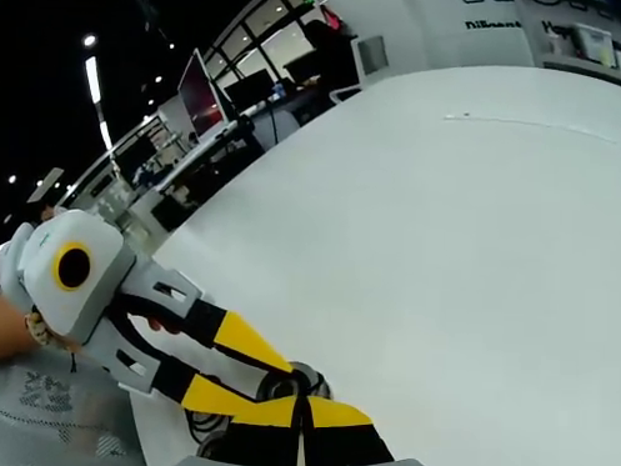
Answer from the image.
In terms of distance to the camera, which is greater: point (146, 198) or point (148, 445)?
point (146, 198)
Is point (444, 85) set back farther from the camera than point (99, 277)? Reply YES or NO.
YES
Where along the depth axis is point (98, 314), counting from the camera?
It's about 12.0 cm away.
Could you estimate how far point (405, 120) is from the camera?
It's about 41.8 cm away.
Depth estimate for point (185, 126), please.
Roughly 428.1 cm.
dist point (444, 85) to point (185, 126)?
I get 486.9 cm.
